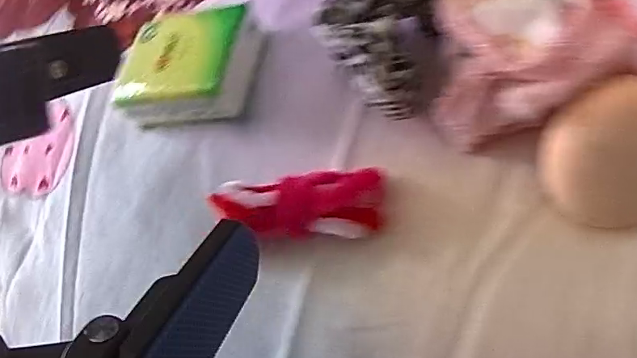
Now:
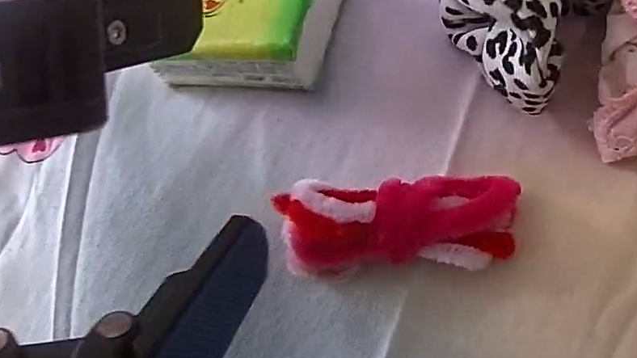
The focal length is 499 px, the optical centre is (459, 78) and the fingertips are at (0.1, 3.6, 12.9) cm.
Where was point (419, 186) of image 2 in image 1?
[308, 178]
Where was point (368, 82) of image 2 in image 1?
[281, 107]
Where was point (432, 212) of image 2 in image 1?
[315, 194]
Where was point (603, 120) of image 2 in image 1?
[441, 115]
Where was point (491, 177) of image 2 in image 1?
[367, 168]
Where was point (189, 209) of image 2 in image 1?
[156, 216]
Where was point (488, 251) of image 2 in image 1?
[364, 223]
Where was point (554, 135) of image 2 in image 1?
[423, 133]
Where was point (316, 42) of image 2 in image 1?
[239, 81]
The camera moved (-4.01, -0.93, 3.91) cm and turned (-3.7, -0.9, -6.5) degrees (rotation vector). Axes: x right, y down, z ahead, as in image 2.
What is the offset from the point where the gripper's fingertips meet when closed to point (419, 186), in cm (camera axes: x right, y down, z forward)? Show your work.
Match in image 1: (308, 178)
Lens distortion: too large to triangulate
Depth ≈ 11.8 cm
Right of the camera = (x - centre x) × depth / focal length = (419 - 459) × 11.8 / 499 = -0.9 cm
Down from the camera = (y - centre y) × depth / focal length = (186 - 78) × 11.8 / 499 = 2.6 cm
Offset = (right, down, depth) - fingertips = (-0.9, 2.6, 11.8) - (0.1, 3.6, 12.9) = (-1.0, -1.0, -1.1) cm
Would closing now pinch that exact spot? maybe
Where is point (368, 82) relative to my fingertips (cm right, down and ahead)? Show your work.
Match in image 1: (281, 107)
Lens distortion: too large to triangulate
Depth ≈ 15.2 cm
Right of the camera = (x - centre x) × depth / focal length = (368 - 459) × 15.2 / 499 = -2.8 cm
Down from the camera = (y - centre y) × depth / focal length = (82 - 78) × 15.2 / 499 = 0.1 cm
Offset = (right, down, depth) - fingertips = (-2.8, 0.1, 15.2) - (0.1, 3.6, 12.9) = (-2.9, -3.5, 2.3) cm
Would closing now pinch that exact spot? no
